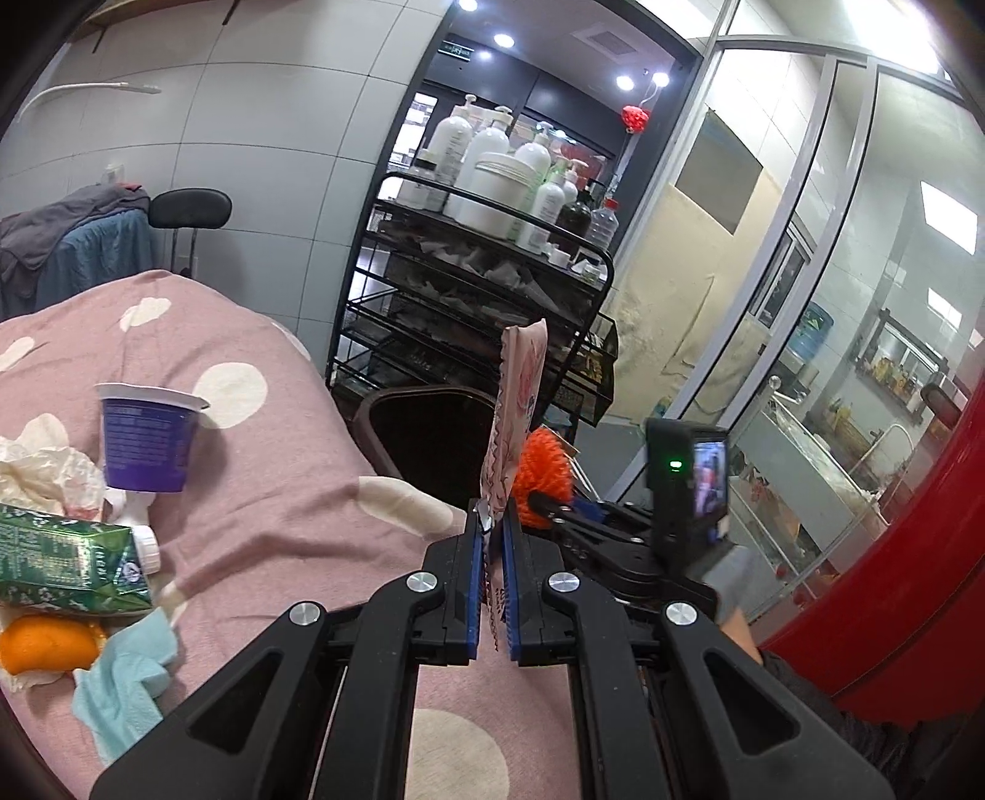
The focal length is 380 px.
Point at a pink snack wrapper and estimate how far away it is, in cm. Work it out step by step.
Location: (516, 407)
Endpoints: (498, 519), (526, 326)
Span in pixels = sqrt((526 - 498)^2 + (519 - 326)^2) = 195 px
Physical span ≈ 5.6 cm
Depth = focal length * physical span / span in pixels = 380 * 5.6 / 195 = 10.9 cm
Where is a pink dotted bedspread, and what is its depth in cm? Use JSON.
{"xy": [265, 493], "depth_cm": 19.4}
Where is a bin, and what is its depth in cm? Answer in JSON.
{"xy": [425, 431], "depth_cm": 51.5}
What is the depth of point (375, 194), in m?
0.59
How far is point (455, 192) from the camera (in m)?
0.56
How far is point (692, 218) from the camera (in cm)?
138.5
